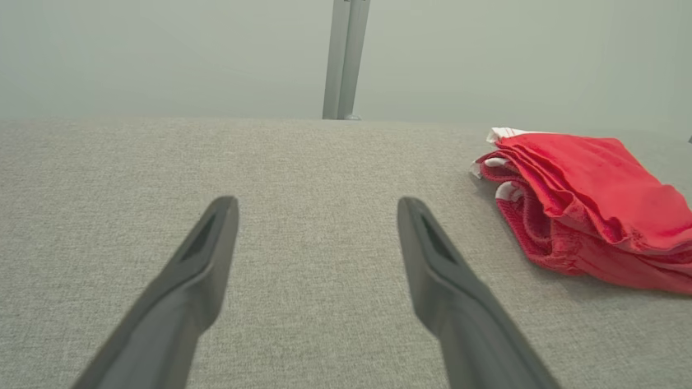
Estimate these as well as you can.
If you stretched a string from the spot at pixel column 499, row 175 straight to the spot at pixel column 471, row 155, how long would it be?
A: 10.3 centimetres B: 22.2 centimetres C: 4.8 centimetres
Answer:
A
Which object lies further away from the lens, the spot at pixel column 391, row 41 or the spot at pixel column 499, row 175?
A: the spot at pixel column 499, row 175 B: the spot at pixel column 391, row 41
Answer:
B
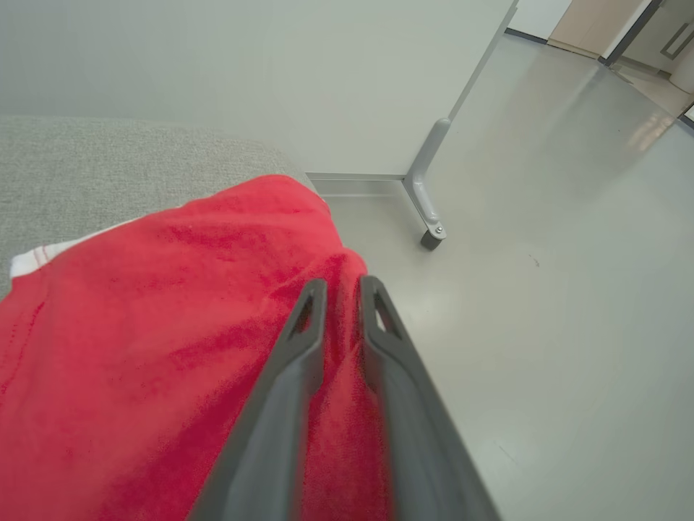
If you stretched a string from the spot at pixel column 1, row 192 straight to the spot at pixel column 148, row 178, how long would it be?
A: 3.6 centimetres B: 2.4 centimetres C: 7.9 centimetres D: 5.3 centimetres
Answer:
C
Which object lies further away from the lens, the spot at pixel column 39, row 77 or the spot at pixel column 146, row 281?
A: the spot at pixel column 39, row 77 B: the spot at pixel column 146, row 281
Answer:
A
